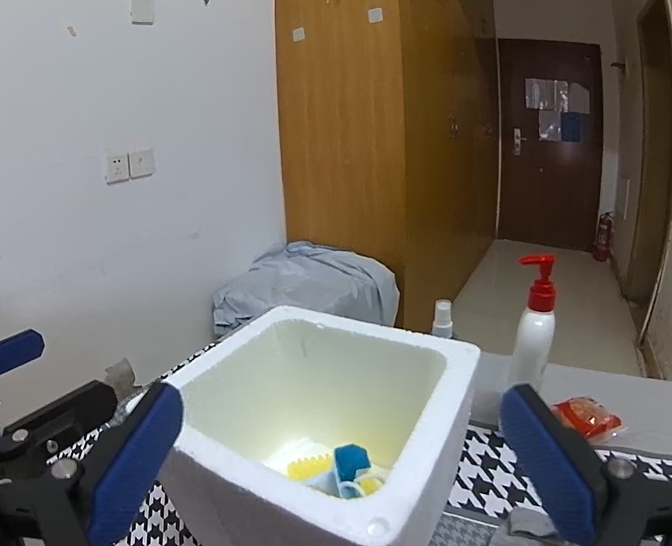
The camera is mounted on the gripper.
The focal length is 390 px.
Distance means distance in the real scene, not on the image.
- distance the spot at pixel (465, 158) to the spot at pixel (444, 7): 0.94 m
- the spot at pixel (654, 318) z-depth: 1.52 m
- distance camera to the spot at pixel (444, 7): 1.61 m
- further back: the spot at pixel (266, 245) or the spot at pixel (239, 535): the spot at pixel (266, 245)
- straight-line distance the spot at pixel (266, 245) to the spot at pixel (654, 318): 2.06 m
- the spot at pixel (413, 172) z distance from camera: 1.47 m
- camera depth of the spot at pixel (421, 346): 0.27 m
